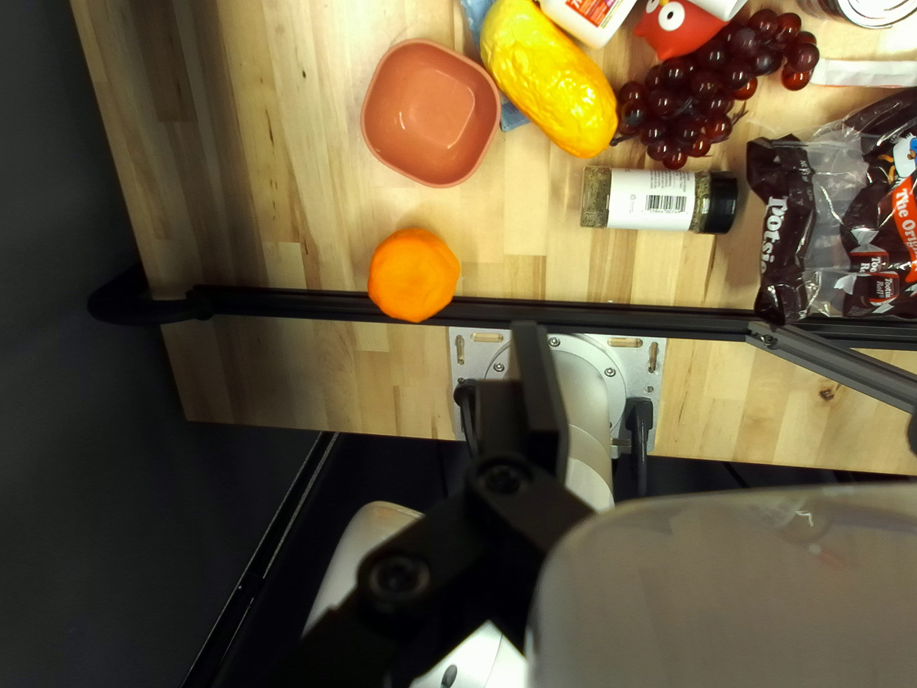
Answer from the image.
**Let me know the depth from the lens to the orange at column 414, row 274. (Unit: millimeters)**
519

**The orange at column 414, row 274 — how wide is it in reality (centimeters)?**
6.9

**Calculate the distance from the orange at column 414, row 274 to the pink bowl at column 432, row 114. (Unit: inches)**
4.7

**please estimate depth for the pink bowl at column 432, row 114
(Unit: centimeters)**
50.2

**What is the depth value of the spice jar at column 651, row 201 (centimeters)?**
47.3

